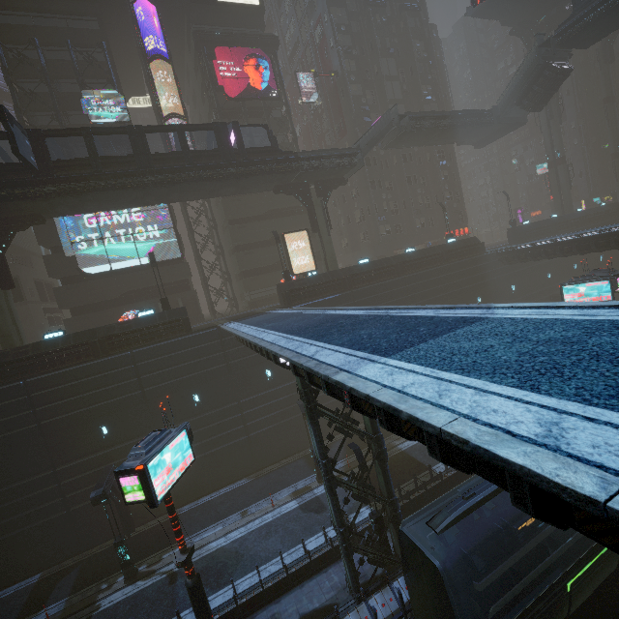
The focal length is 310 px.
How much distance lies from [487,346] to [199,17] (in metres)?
46.3

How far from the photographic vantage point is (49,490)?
19.6 metres

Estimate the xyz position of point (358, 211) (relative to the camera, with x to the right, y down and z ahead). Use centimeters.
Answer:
(678, -1363, 4297)

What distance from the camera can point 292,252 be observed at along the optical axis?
37000 millimetres

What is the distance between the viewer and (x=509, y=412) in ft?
9.68

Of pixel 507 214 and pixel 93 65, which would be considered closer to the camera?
pixel 93 65

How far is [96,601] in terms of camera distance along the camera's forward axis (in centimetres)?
1642

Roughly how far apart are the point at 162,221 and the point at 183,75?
86.0ft

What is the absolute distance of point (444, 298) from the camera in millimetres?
31766

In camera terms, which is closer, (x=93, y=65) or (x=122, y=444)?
(x=122, y=444)

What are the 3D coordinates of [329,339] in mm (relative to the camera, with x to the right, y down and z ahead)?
(528, 811, 8242)

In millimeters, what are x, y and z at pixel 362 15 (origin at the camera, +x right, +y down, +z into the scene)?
(6988, -38916, 41031)

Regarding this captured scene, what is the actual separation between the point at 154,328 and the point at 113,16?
36.0m

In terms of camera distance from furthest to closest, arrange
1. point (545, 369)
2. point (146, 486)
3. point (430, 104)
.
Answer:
1. point (430, 104)
2. point (146, 486)
3. point (545, 369)

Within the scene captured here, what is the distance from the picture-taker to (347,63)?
38969mm

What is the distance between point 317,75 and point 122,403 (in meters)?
41.6

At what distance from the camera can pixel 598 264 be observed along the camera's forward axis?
4222 cm

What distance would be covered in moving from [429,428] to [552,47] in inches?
1645

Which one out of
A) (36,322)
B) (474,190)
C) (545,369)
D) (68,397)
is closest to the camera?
(545,369)

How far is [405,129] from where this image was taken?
3136 centimetres

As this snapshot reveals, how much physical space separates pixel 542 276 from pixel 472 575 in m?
38.3

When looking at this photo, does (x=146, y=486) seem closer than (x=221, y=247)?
Yes

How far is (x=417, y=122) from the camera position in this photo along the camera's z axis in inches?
1240
